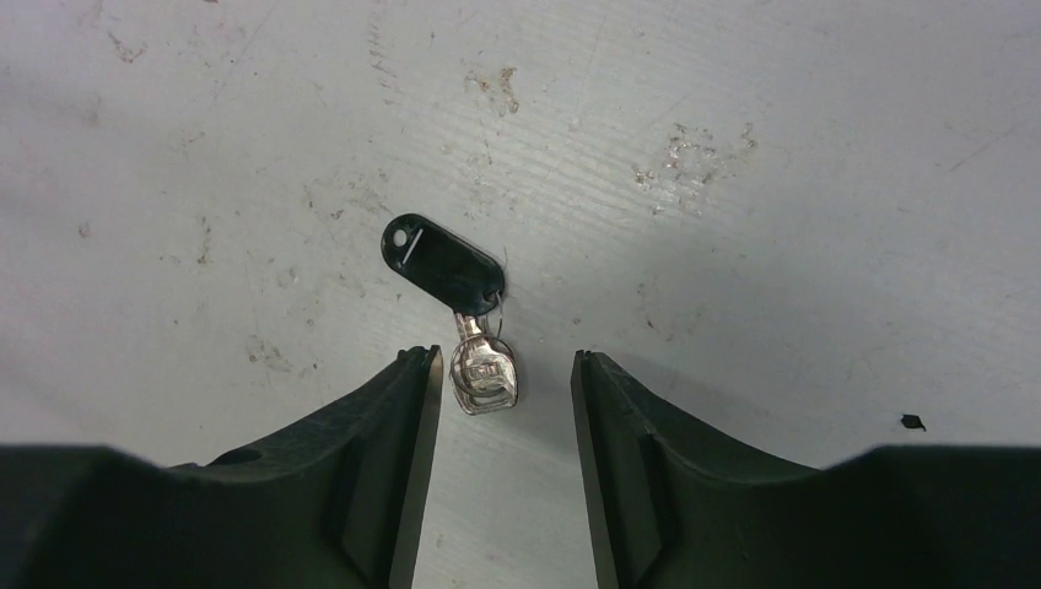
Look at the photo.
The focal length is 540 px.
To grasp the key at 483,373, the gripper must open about one inch.
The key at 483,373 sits seven inches from the camera.
